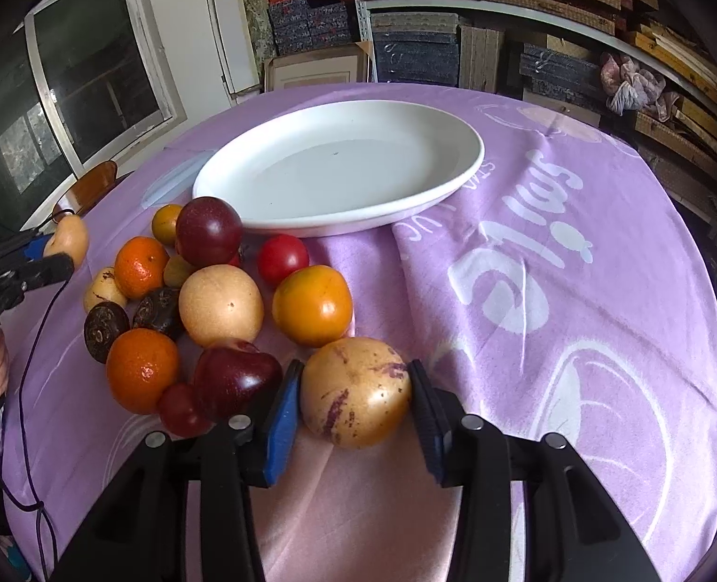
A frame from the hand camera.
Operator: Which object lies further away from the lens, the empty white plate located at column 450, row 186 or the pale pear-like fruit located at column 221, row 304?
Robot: the empty white plate
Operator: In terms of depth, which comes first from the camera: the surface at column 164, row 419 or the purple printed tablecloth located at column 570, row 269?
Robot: the surface at column 164, row 419
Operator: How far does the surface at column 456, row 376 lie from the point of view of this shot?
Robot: 112 mm
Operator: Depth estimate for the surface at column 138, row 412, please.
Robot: 91 mm
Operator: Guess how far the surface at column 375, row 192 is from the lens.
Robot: 214 mm
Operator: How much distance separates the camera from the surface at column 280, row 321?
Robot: 130 mm
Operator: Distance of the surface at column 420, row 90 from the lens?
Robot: 454 mm
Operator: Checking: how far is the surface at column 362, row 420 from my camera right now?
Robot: 92 mm
